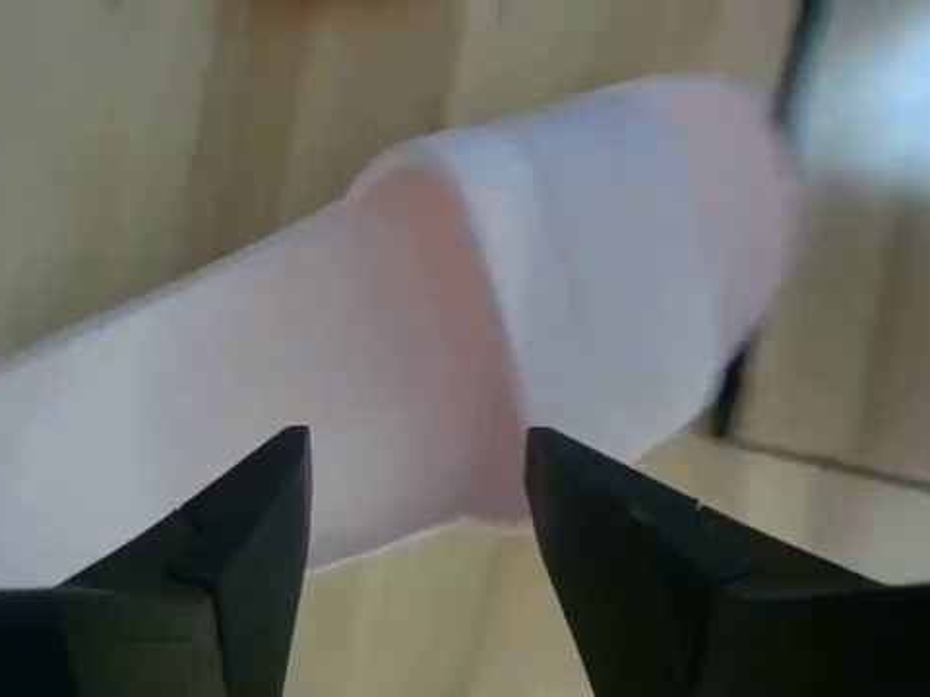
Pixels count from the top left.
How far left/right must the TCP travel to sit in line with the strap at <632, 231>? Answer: 6.2 centimeters right
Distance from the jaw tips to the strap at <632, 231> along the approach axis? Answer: 8.4 centimeters
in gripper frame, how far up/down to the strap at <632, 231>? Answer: 2.4 centimeters up
